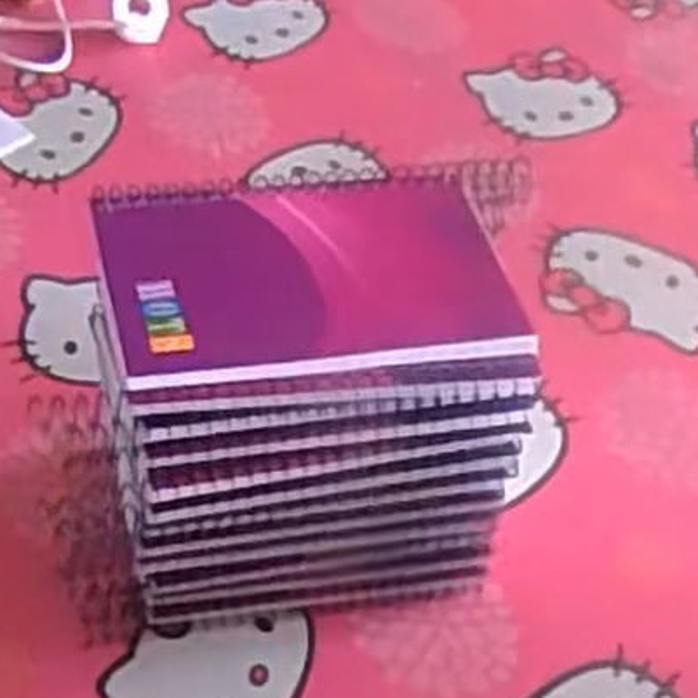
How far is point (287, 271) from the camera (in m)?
0.417
